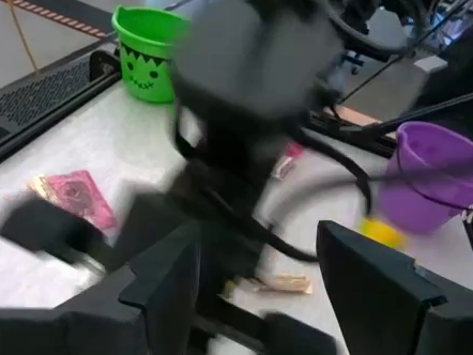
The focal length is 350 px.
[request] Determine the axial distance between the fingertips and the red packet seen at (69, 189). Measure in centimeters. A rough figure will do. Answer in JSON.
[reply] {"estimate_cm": 33}
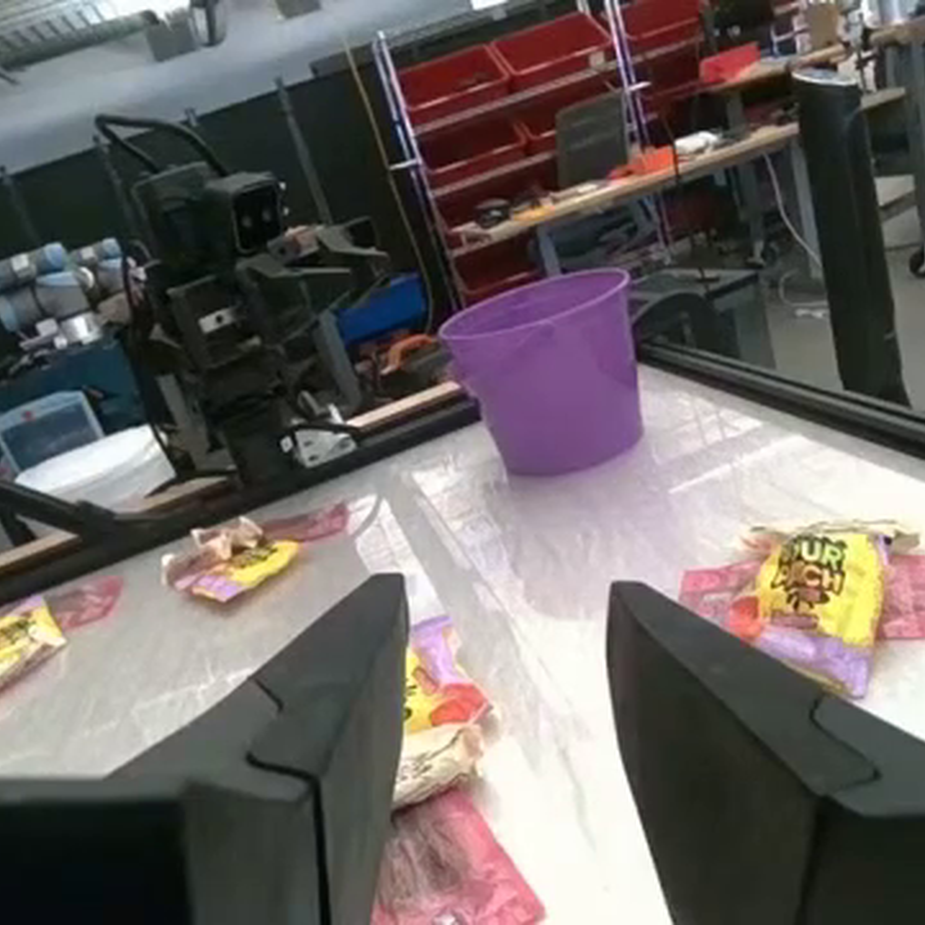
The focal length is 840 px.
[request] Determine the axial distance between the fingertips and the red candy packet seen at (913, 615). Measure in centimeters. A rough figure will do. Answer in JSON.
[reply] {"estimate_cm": 21}
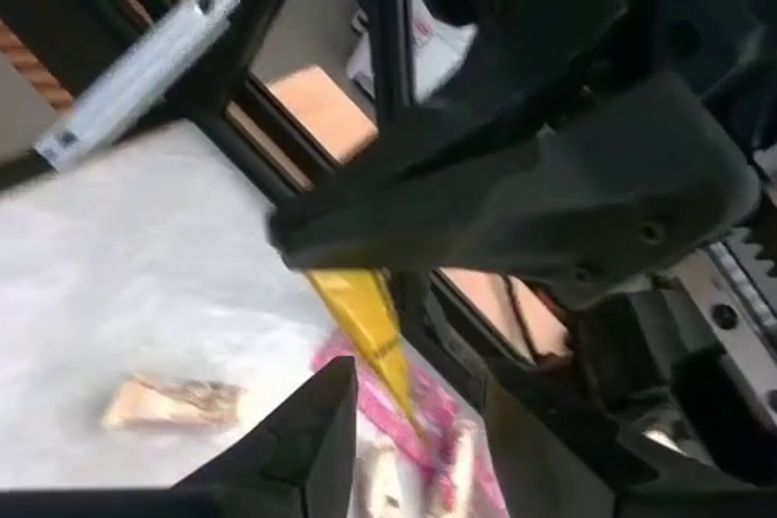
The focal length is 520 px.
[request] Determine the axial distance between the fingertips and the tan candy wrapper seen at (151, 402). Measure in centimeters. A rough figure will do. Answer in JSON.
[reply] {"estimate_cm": 12}
